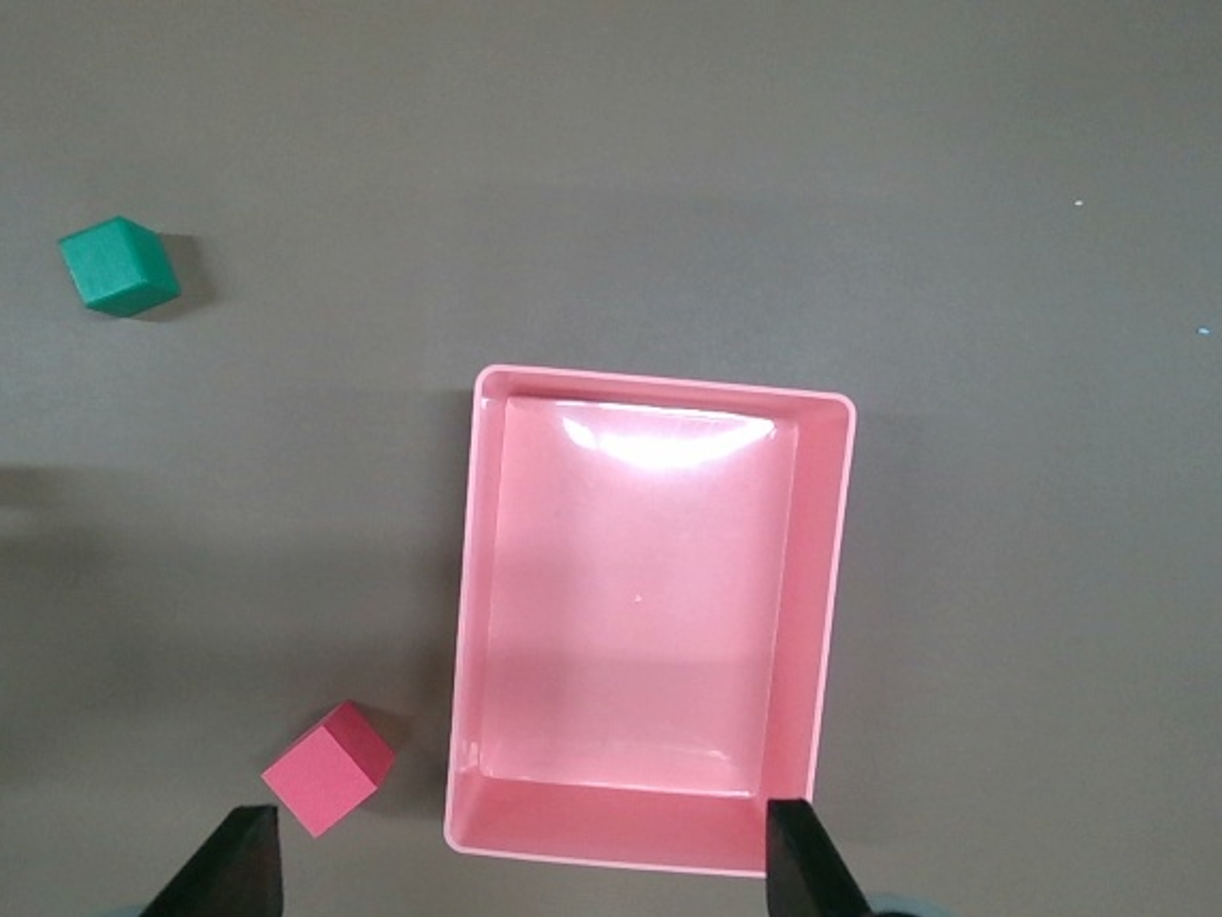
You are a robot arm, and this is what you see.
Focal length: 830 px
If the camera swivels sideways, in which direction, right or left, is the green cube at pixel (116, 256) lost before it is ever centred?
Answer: right
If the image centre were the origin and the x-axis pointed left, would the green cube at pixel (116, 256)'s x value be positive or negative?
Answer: positive
